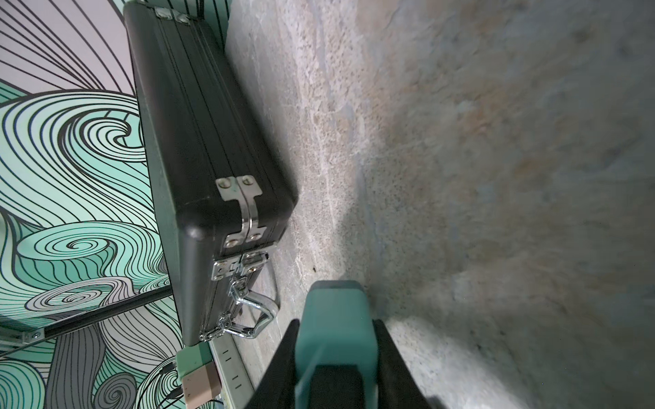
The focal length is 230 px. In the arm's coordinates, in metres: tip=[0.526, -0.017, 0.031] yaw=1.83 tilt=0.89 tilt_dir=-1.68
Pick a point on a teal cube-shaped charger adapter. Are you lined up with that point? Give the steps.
Teal cube-shaped charger adapter: at (334, 343)
Where the gripper would land if lowered vertically: (375, 306)
Error right in the image ~ 0.019 m (as if seen from straight overhead; perspective puts the point's pixel left of the landing spot)
Error up in the image ~ 0.018 m (as if seen from straight overhead; perspective puts the point's pixel below the landing spot)
Image right, in the arm's axes = (cos(yaw), sin(yaw)) = (cos(1.83), sin(1.83)) = (-0.256, 0.967)
Image up, in the arm's axes = (-sin(yaw), cos(yaw)) = (-0.967, -0.256)
Move = error right * image right + error up * image up = 0.019 * (-0.256, 0.967) + 0.018 * (-0.967, -0.256) = (-0.022, 0.014) m
New position = tip + move = (0.526, -0.017) + (-0.022, 0.014) = (0.504, -0.003) m
Length of the move = sqrt((-0.022)**2 + 0.014**2) = 0.026 m
Lined up (within 0.02 m)? 0.026 >= 0.02, so no
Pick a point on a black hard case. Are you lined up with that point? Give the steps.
Black hard case: at (198, 141)
Where the gripper would land if lowered vertically: (375, 306)
Error right in the image ~ -0.087 m
Error up in the image ~ 0.075 m
Image right, in the arm's axes = (cos(yaw), sin(yaw)) = (cos(1.83), sin(1.83)) = (-0.256, 0.967)
Image up, in the arm's axes = (-sin(yaw), cos(yaw)) = (-0.967, -0.256)
Move = error right * image right + error up * image up = -0.087 * (-0.256, 0.967) + 0.075 * (-0.967, -0.256) = (-0.050, -0.103) m
New position = tip + move = (0.526, -0.017) + (-0.050, -0.103) = (0.476, -0.120) m
Length of the move = sqrt((-0.050)**2 + (-0.103)**2) = 0.114 m
Lined up (within 0.02 m)? 0.114 >= 0.02, so no
